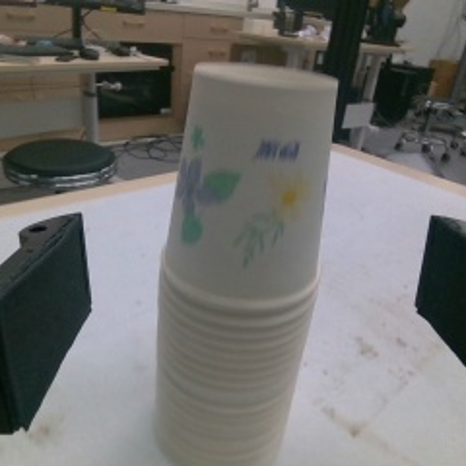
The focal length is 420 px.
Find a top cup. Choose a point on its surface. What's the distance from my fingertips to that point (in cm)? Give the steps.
Where the fingertips would meet: pixel (251, 260), depth ~ 11.4 cm
Top cup: pixel (247, 204), depth ~ 14.7 cm
Ahead = object depth - fingertip depth = 14.7 - 11.4 = 3.3 cm
Right of the fingertips ~ 0.2 cm
Down from the fingertips ~ -1.7 cm
Total distance = sqrt(ahead**2 + right**2 + down**2) = sqrt(3.3**2 + 0.2**2 + (-1.7)**2) = 3.7 cm
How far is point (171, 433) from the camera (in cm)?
20.8
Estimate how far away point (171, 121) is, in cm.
296.8
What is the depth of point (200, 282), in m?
0.164
